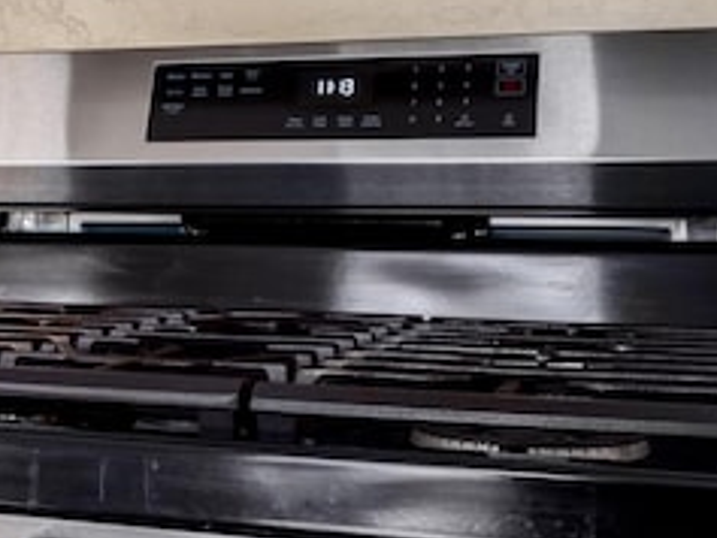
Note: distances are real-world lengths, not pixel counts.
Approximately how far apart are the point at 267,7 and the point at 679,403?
2.62ft

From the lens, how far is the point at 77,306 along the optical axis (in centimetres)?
130

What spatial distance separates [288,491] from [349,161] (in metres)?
0.60

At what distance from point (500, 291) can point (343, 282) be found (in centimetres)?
14

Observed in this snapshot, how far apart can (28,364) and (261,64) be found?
545 millimetres

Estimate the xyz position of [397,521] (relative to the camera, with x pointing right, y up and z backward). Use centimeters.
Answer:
(2, -12, -67)

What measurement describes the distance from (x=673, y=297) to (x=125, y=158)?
0.51 metres

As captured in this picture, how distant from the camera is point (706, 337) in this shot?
112cm

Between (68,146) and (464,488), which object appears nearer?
(464,488)

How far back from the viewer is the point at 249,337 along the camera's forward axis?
1.01 meters

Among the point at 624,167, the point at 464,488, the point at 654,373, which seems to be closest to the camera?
the point at 464,488

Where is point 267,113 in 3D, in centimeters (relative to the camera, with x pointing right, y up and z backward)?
(-9, 15, -129)

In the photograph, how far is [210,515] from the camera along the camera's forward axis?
2.27ft

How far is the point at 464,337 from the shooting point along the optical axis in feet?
3.49

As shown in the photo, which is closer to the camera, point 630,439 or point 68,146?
point 630,439

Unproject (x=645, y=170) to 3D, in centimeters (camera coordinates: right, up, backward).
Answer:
(24, 8, -119)

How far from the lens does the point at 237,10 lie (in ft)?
4.64

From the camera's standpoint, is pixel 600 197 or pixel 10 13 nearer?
pixel 600 197

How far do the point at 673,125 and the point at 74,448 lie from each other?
0.67m

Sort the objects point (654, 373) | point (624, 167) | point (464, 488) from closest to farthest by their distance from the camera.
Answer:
1. point (464, 488)
2. point (654, 373)
3. point (624, 167)

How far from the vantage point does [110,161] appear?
4.31ft

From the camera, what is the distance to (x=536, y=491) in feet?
2.16

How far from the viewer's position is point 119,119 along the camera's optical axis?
1.32 meters
